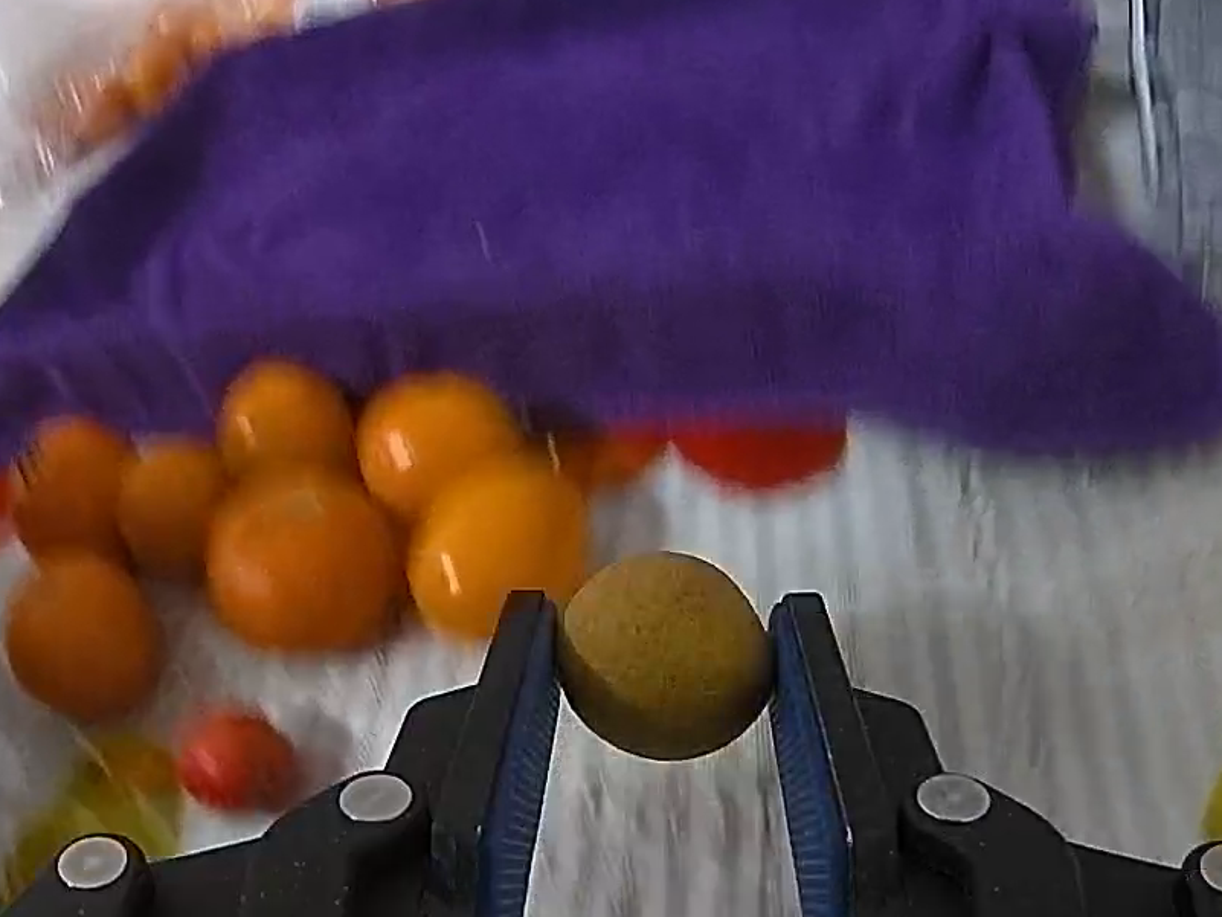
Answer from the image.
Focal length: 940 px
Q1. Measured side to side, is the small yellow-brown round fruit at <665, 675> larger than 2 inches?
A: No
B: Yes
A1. A

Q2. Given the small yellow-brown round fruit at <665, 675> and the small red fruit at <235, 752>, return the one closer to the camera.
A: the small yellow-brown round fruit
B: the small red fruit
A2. A

